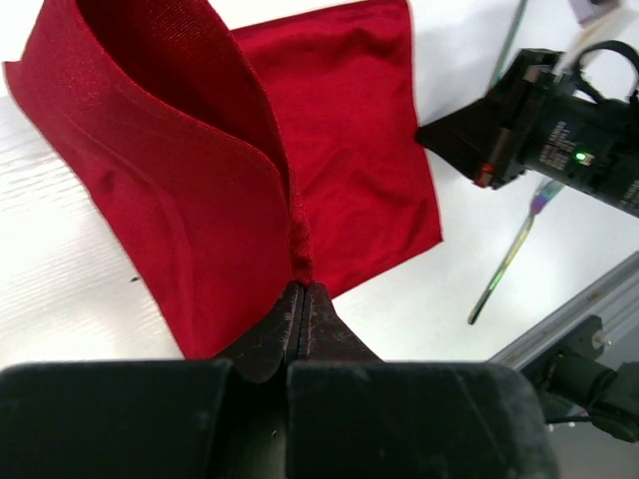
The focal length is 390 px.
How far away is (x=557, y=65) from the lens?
10.13 inches

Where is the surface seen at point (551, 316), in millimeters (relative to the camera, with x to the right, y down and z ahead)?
(312, 98, 527)

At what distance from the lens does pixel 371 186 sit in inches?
14.01

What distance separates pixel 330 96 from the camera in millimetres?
322

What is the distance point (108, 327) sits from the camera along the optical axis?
0.288 m

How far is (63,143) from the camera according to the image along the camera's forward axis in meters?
0.242

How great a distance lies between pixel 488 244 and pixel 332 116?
0.242 metres

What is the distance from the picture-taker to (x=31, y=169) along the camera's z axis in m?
0.249

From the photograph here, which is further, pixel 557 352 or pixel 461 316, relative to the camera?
pixel 557 352

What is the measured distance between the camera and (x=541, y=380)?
0.530 m

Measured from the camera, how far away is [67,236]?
0.266m

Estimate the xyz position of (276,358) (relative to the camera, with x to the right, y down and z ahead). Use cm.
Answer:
(-0.9, 2.2, 7.7)

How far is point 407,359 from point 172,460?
42.4 cm

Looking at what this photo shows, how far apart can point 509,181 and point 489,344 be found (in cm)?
25.4

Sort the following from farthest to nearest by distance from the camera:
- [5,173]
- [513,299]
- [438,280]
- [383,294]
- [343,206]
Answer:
[513,299] > [438,280] > [383,294] > [343,206] > [5,173]

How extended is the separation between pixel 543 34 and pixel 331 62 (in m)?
0.265

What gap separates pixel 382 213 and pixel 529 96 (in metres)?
0.153

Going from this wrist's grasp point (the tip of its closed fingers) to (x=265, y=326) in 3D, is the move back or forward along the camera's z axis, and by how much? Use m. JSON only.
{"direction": "back", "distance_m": 0.053}

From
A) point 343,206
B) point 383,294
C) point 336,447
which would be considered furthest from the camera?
point 383,294

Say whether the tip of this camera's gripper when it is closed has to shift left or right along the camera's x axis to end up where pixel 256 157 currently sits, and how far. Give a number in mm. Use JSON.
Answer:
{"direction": "left", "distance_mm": 20}

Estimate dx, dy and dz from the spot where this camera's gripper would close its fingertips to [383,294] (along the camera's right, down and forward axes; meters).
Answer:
(0.068, 0.034, 0.243)

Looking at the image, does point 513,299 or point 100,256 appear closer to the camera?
point 100,256

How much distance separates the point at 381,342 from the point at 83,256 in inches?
11.06

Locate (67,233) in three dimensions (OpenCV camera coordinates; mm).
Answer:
(-175, -8, 265)

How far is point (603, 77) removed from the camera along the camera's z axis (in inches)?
18.63

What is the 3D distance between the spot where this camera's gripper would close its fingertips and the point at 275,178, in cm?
4.5

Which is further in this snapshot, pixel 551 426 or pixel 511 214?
pixel 551 426
